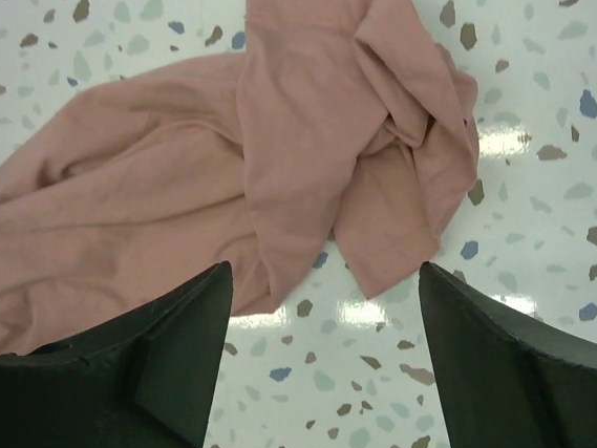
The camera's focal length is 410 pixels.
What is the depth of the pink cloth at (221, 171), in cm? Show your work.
Actual size ≈ 21.5 cm
Edges: (203, 57), (245, 312)
Apparent size = √((245 − 203)² + (312 − 57)²) = 258 px
Distance = focal length × actual size ÷ apparent size = 410 × 21.5 ÷ 258 = 34.2 cm
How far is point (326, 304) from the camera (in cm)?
34.1
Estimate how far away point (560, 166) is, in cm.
31.0
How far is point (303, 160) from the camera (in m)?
0.290
